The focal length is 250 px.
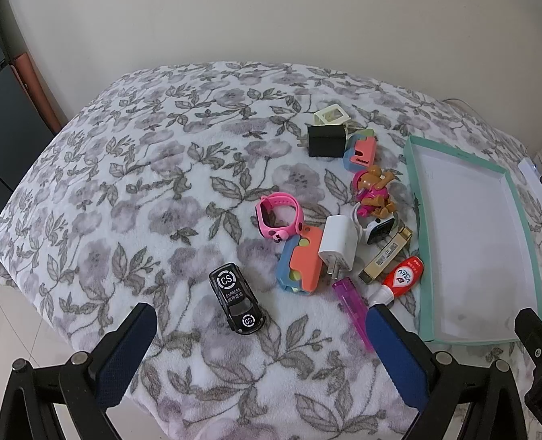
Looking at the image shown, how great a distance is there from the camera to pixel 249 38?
51.8 cm

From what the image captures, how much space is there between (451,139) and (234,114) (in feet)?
1.375

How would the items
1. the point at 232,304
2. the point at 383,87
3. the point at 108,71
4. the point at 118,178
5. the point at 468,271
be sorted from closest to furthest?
the point at 232,304 → the point at 468,271 → the point at 118,178 → the point at 383,87 → the point at 108,71

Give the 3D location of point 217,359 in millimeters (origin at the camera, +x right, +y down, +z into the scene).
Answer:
(-50, 133, 206)

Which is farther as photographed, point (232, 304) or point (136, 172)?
point (136, 172)

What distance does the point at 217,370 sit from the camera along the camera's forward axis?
0.201m

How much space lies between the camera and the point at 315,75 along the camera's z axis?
1.610 ft

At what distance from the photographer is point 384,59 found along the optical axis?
0.453 meters

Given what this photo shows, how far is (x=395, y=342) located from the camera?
0.079 meters

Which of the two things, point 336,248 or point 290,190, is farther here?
point 290,190

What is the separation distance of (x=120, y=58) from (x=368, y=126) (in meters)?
0.875

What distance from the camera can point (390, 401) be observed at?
17.3 cm

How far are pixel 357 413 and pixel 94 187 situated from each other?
48.6cm

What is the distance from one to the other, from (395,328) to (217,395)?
188 millimetres

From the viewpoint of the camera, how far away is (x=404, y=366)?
69mm

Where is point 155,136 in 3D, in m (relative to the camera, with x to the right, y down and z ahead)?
(-0.207, -0.154, 0.398)

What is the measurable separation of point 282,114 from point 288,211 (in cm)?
19.1

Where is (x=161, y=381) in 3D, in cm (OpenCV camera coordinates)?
(-11.0, 16.3, 19.3)

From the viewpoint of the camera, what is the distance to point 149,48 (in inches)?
23.42

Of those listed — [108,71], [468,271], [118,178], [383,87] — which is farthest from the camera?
[108,71]

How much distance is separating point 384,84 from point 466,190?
1.037 ft

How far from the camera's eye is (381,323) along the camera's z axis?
0.093m

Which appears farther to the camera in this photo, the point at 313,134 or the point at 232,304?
the point at 313,134
